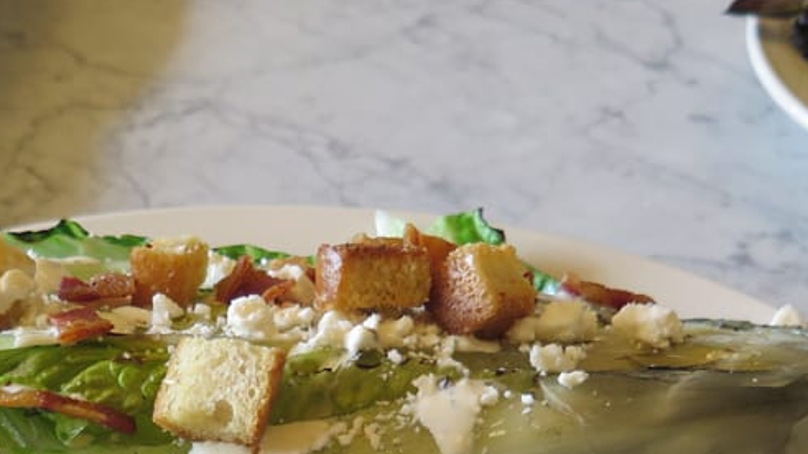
In this picture, how far from the camera is the crouton at 219,389?
About 0.386 meters

In this picture, how far from the camera is the white creamy dressing drizzle at 455,449?
About 0.389 meters

In this picture, how far from the camera is the bacon bit at 63,407?
About 0.395 meters

